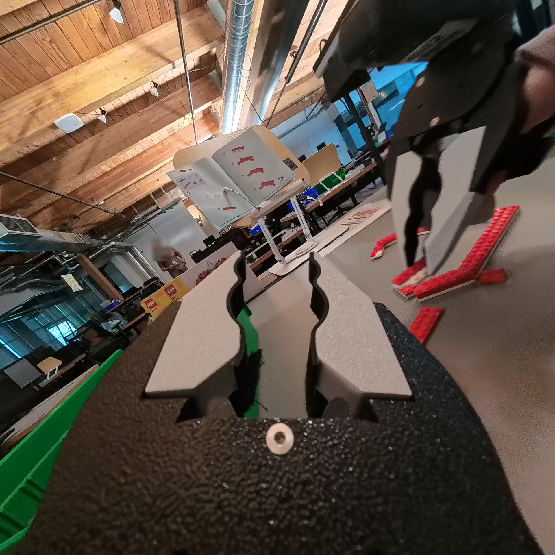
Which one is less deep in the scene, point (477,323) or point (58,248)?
Point (477,323).
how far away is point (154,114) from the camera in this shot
3936mm.
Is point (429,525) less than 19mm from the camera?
Nope.
